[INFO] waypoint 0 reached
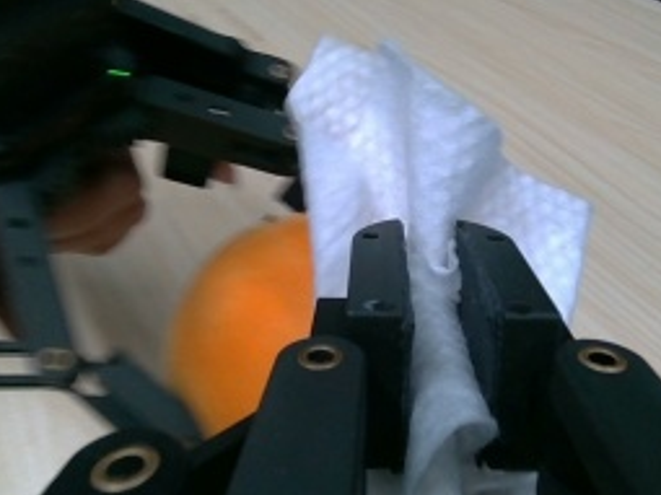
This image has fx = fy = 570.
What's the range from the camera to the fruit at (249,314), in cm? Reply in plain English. The distance between the lens and the fruit at (249,314) is 11.0 cm.
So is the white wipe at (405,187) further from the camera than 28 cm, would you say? no
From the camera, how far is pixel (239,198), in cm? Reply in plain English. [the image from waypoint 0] Pixel (239,198) sits 31.4 cm from the camera.
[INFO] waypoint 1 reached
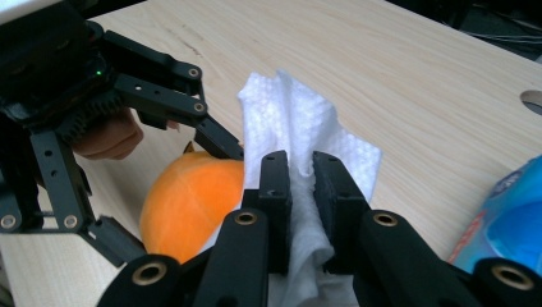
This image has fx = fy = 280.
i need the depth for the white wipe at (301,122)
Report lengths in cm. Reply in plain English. The white wipe at (301,122) is at a depth of 11.9 cm.
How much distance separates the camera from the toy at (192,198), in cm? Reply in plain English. The range from the camera to the toy at (192,198) is 11.1 cm.
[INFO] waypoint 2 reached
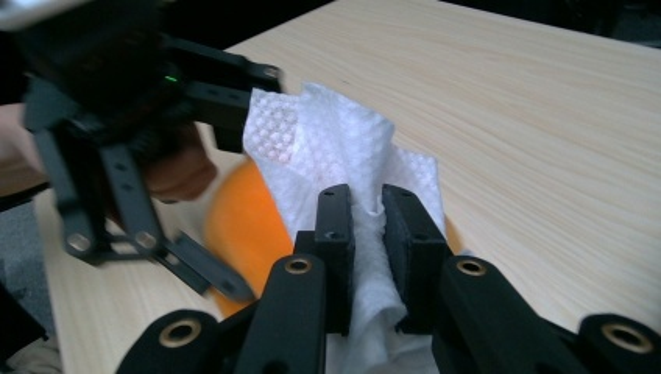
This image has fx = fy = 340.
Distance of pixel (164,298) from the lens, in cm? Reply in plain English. The distance from the camera to pixel (164,298) is 24.2 cm.
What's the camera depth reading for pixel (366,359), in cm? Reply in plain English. In camera coordinates, pixel (366,359) has a depth of 7.2 cm.
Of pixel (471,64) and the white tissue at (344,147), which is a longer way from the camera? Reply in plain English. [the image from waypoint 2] Out of pixel (471,64) and the white tissue at (344,147), the one further from the camera is pixel (471,64).
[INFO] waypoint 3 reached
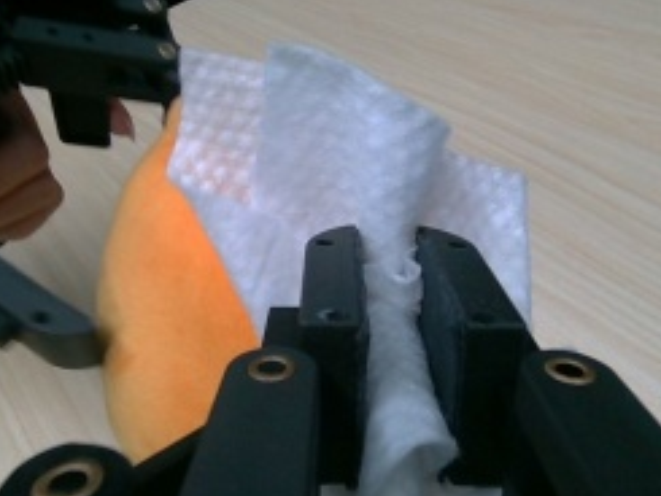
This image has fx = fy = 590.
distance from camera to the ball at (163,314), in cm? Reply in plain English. Looking through the camera, the ball at (163,314) is about 11.8 cm away.
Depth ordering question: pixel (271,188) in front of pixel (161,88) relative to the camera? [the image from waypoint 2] yes
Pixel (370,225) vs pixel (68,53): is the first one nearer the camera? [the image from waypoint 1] yes
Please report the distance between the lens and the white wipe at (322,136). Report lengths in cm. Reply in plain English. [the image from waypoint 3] From the look of it, the white wipe at (322,136) is 12.9 cm from the camera.
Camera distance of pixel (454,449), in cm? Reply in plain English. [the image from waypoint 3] The camera sees pixel (454,449) at a depth of 7.6 cm.
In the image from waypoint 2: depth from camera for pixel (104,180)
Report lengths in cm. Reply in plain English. Pixel (104,180) appears at a camera distance of 15.0 cm.
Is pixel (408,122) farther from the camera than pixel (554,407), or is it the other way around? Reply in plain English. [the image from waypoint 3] From the camera's viewpoint, the farther of pixel (408,122) and pixel (554,407) is pixel (408,122).
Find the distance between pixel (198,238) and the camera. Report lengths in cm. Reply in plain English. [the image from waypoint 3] Seen from the camera, pixel (198,238) lies at a depth of 12.6 cm.
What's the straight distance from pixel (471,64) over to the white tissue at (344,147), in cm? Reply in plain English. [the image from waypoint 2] Pixel (471,64) and the white tissue at (344,147) are 34.0 cm apart.
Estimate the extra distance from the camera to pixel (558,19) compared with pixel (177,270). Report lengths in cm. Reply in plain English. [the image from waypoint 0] The extra depth of pixel (558,19) over pixel (177,270) is 15.2 cm.
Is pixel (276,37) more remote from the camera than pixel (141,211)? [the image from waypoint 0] yes
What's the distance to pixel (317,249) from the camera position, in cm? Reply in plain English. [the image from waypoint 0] Seen from the camera, pixel (317,249) lies at a depth of 11.8 cm.
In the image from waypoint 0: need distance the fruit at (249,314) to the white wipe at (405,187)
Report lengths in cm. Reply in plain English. A string stretched from the fruit at (249,314) to the white wipe at (405,187) would measure 4.3 cm.
